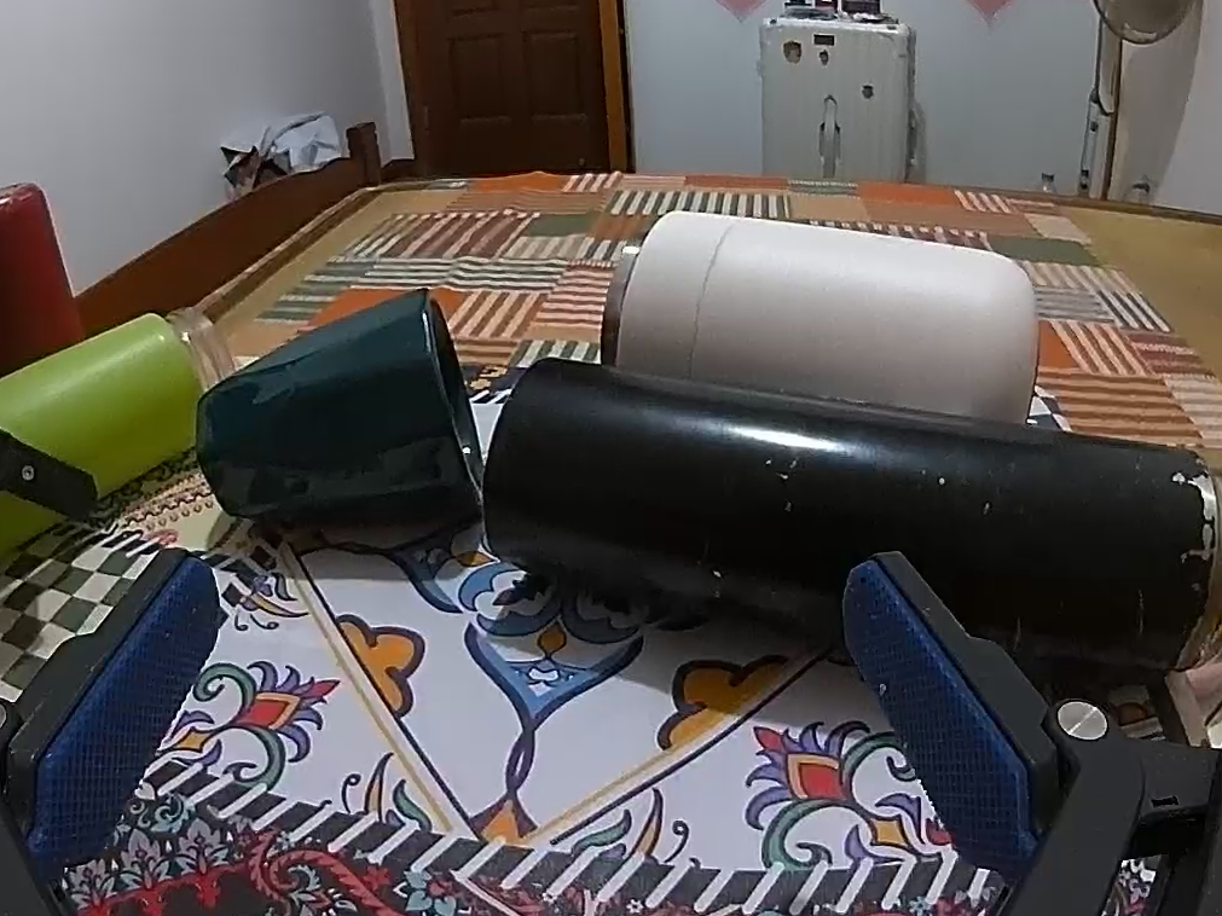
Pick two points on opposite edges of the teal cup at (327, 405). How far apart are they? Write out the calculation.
Real size ~ 6.3 cm
Edges: (309, 331), (356, 522)
Size in pixels = sqrt((356 - 309)**2 + (522 - 331)**2) = 197 px
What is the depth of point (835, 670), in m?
0.172
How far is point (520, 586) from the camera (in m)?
0.215
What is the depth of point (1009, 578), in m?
0.134
